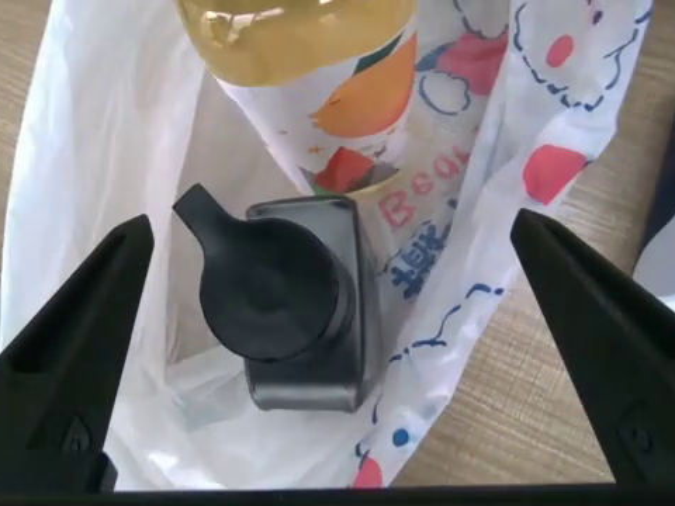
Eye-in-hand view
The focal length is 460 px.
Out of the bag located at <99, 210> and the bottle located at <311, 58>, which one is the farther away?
The farther one is the bag.

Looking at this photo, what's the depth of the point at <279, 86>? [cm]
Around 11.2 cm.

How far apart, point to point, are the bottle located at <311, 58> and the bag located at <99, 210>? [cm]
Somewhere around 11.2 cm.

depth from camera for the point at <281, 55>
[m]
I'd estimate 0.103 m.

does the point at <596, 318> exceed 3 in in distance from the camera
Yes.

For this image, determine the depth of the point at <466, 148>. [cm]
The camera is 21.3 cm from the point at <466, 148>.

